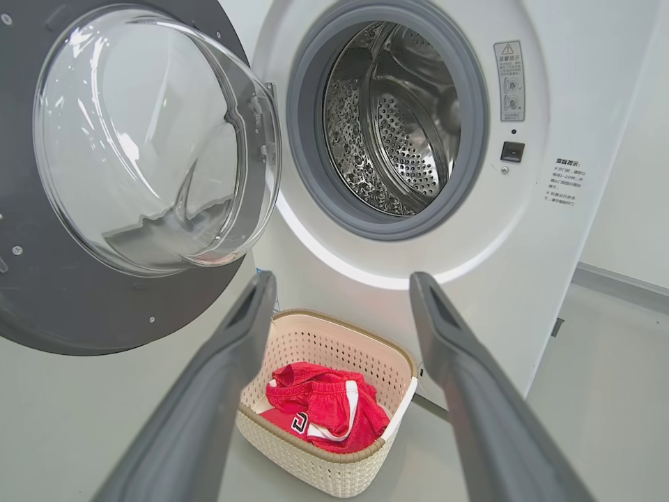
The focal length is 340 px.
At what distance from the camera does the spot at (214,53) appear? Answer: 14.5 inches
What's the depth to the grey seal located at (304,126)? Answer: 22.0 inches
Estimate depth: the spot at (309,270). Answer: 24.5 inches
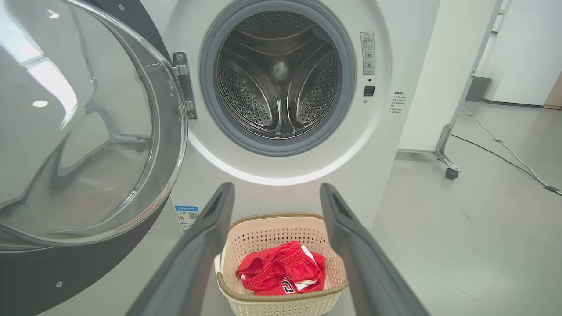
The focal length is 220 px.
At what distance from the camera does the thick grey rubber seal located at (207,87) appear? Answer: 17.8 inches
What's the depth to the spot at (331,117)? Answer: 18.8 inches
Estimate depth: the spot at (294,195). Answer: 22.1 inches
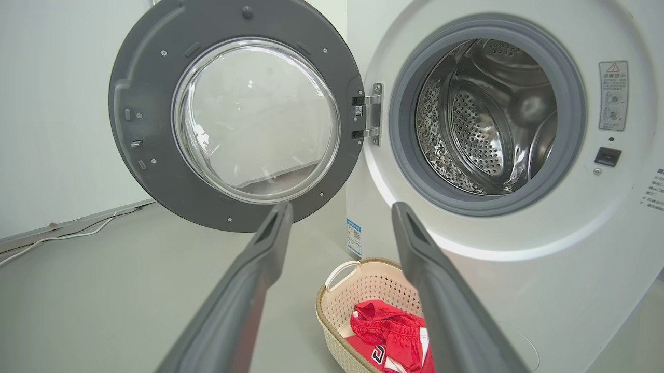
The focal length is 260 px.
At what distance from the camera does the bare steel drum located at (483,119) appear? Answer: 25.7 inches
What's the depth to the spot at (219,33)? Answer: 14.1 inches
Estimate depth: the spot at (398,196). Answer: 21.7 inches
